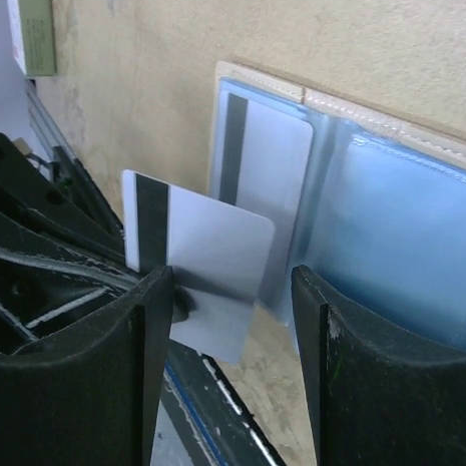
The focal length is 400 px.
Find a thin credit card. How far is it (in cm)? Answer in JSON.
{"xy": [213, 243], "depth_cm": 13.7}
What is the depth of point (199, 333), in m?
0.163
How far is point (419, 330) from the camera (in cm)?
12.3
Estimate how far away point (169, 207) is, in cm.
13.5
